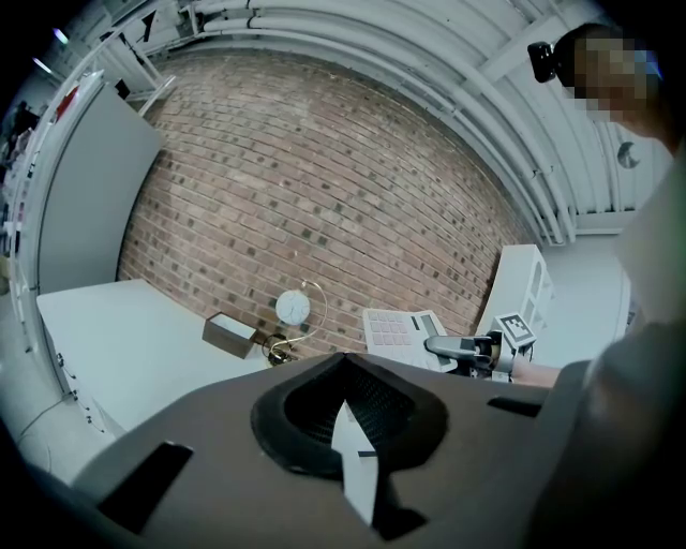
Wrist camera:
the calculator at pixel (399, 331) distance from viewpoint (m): 0.252
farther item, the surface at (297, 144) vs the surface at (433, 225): surface at (433, 225)
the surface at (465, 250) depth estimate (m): 0.908
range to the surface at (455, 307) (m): 0.923
